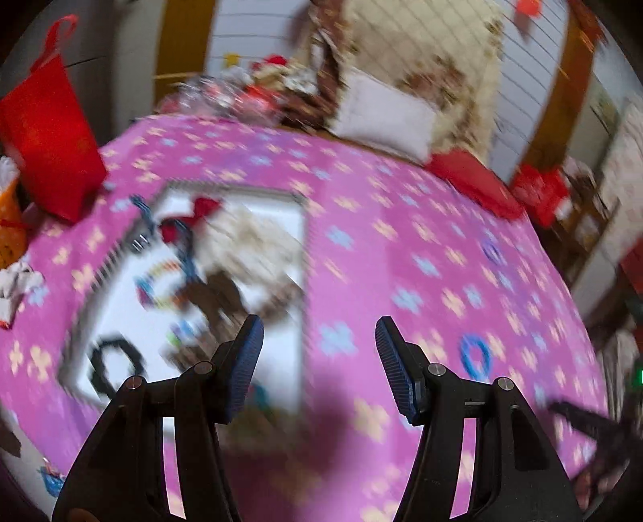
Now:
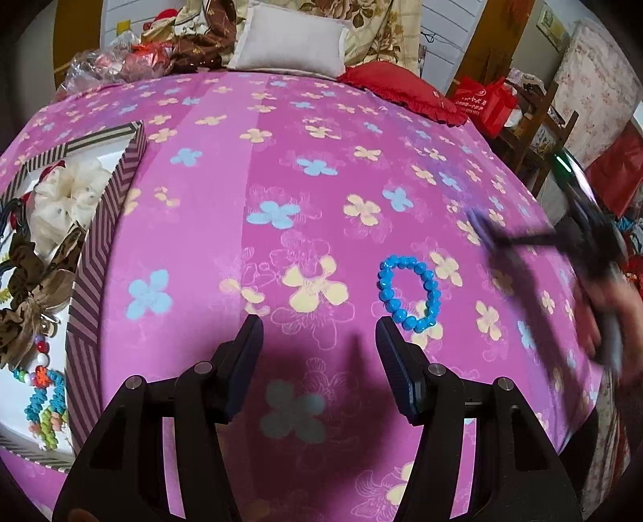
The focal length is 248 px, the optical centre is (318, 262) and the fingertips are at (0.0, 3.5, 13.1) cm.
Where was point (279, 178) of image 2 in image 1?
[405, 271]
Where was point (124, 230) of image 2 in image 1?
[311, 291]
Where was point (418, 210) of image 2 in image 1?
[485, 306]
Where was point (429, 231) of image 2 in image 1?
[490, 322]
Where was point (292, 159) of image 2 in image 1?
[412, 258]
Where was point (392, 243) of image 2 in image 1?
[468, 328]
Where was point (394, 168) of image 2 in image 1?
[471, 271]
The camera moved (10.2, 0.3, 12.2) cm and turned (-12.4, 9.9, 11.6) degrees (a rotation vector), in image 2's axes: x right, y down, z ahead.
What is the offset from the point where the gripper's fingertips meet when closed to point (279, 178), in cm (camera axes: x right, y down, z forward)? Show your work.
Match in image 1: (405, 271)
Lens distortion: too large to triangulate
Estimated depth ≈ 23.4 cm
Right of the camera ≈ -3.8 cm
Down from the camera ≈ -8.4 cm
Offset = (right, down, depth) − fingertips = (-3.8, -8.4, 23.4) − (0.0, 3.5, 13.1) = (-3.8, -11.9, 10.3) cm
Would the fingertips close on that exact spot? no
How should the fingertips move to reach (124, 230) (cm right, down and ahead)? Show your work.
Match in image 1: (311, 291)
Lens distortion: too large to triangulate
Estimated depth ≈ 15.9 cm
Right of the camera ≈ -16.2 cm
Down from the camera ≈ -2.7 cm
Offset = (right, down, depth) − fingertips = (-16.2, -2.7, 15.9) − (0.0, 3.5, 13.1) = (-16.2, -6.2, 2.8) cm
Would the fingertips close on that exact spot? no
